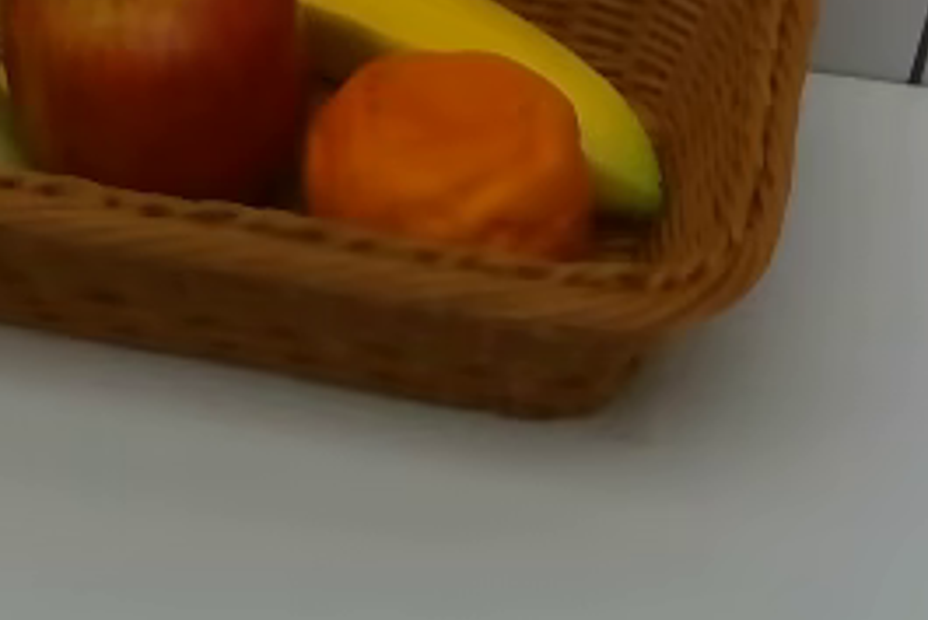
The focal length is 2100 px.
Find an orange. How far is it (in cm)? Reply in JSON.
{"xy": [432, 145], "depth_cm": 52.6}
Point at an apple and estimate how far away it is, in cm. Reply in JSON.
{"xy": [152, 50], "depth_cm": 52.5}
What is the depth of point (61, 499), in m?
0.532
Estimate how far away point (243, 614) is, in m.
0.508
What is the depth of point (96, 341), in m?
0.566
